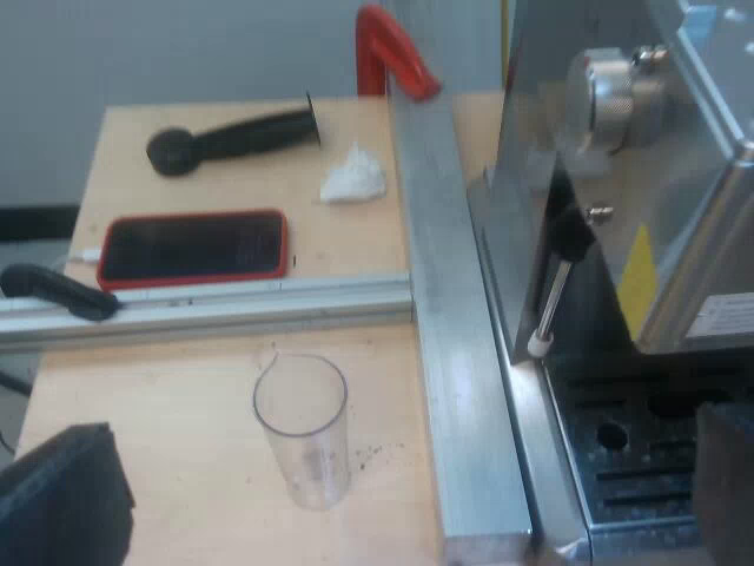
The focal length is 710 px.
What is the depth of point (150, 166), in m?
0.66
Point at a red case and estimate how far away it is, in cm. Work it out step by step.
Position in the image: (193, 248)
Edge pixels: (98, 256), (288, 241)
Span in pixels = sqrt((288 - 98)**2 + (256 - 241)**2) = 191 px
Physical span ~ 15.1 cm
Distance from the camera = focal length * physical span / span in pixels = 710 * 15.1 / 191 = 56.1 cm
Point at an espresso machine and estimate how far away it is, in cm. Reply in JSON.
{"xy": [661, 177], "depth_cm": 24.0}
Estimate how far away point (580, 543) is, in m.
0.40
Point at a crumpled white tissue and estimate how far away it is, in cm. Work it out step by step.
Position in the image: (355, 177)
Edge pixels: (326, 175), (383, 170)
Span in pixels = sqrt((383 - 326)**2 + (175 - 170)**2) = 57 px
Physical span ~ 5.0 cm
Distance from the camera = focal length * physical span / span in pixels = 710 * 5.0 / 57 = 62.3 cm
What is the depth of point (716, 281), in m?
0.24
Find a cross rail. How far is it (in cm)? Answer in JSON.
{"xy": [211, 304], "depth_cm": 53.4}
